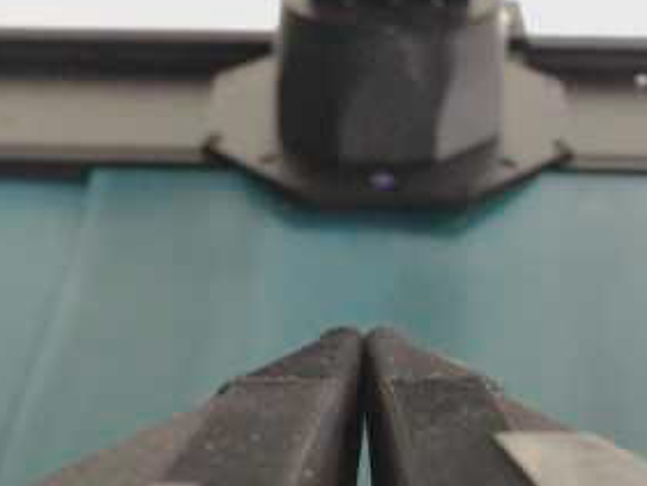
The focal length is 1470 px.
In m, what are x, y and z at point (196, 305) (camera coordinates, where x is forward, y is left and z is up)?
(0.697, 0.060, -0.029)

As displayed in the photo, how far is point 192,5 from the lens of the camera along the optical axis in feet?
4.969

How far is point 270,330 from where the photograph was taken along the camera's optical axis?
0.679 m

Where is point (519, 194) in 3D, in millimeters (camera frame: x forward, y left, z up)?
(786, -105, 26)

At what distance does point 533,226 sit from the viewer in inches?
29.80

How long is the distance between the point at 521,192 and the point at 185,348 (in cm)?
22.2

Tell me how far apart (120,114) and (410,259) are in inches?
9.61

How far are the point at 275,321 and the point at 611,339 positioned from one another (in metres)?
0.156

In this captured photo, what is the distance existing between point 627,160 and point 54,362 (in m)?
0.342

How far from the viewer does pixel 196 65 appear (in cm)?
95.1

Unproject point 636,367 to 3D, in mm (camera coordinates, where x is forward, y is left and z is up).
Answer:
(646, -140, -55)

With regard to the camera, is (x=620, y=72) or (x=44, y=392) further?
(x=620, y=72)

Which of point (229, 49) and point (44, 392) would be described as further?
point (229, 49)

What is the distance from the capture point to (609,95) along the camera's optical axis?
0.900 metres

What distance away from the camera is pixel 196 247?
74.3 cm

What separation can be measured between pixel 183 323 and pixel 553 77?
348mm

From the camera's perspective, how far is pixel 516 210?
0.772 m

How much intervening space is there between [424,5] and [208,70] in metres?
0.218

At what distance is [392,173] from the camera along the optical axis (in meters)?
0.787

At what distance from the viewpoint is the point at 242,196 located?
790mm
